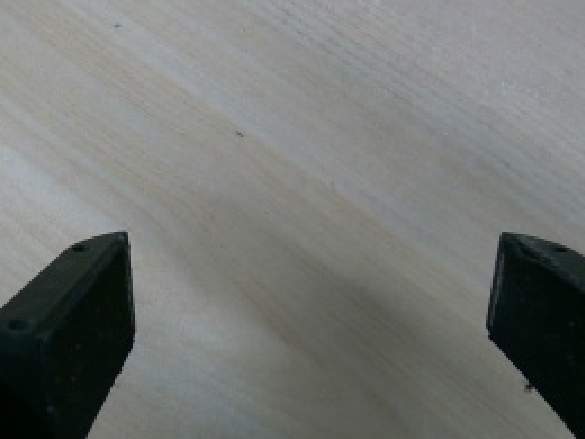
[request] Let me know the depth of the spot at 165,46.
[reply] About 5.6 inches.
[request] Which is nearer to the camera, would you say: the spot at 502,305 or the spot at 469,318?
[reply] The spot at 502,305.
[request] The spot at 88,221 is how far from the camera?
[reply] About 5.7 inches.
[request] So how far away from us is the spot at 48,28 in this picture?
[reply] About 5.6 inches.
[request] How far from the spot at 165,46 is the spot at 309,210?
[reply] About 2.5 inches.
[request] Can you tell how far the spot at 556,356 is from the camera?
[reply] About 3.3 inches.
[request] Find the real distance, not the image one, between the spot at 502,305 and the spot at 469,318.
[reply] About 1.7 inches.
